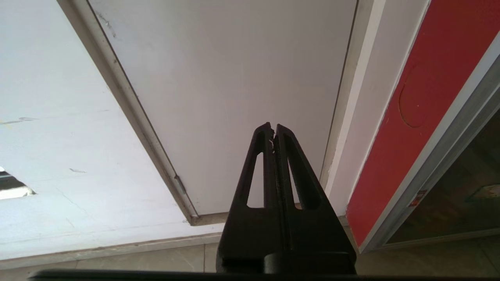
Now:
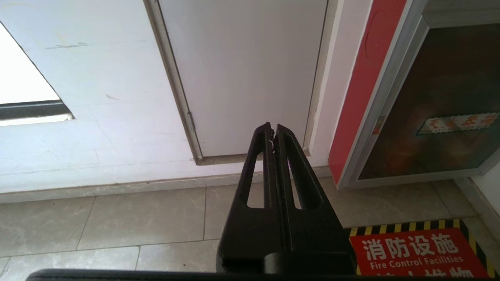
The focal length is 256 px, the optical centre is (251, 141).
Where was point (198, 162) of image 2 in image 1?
[192, 221]
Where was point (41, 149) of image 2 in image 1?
[2, 223]
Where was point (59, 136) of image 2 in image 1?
[20, 211]
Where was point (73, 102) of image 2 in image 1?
[29, 178]
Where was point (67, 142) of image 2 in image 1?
[33, 215]
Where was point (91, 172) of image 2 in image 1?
[68, 239]
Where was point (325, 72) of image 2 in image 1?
[344, 126]
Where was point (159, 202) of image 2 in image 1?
[151, 267]
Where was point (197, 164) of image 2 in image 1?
[191, 224]
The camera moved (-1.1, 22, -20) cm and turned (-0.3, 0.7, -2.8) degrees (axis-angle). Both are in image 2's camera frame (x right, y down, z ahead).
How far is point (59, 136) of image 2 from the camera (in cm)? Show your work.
Match in image 1: (20, 211)
Lens distortion: small
With the camera's turn undone = (20, 211) rotated by (0.3, -0.7, 2.8) degrees = (11, 199)
Disparity in y = 199 − 136 = 63 px
Pixels from centre = 199 − 141 = 58 px
Depth = (focal length × move down − pixels from centre × move ahead) ÷ disparity = (256 × 22 − 58 × (-20)) ÷ 63 = (5632 − (-1160)) ÷ 63 = 6792 ÷ 63 = 107.8 cm
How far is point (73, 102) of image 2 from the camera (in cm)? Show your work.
Match in image 1: (29, 178)
Lens distortion: small
With the camera's turn undone = (29, 178) rotated by (0.3, -0.7, 2.8) degrees = (22, 166)
Disparity in y = 166 − 102 = 64 px
Pixels from centre = 166 − 141 = 25 px
Depth = (focal length × move down − pixels from centre × move ahead) ÷ disparity = (256 × 22 − 25 × (-20)) ÷ 64 = (5632 − (-500)) ÷ 64 = 6132 ÷ 64 = 95.8 cm
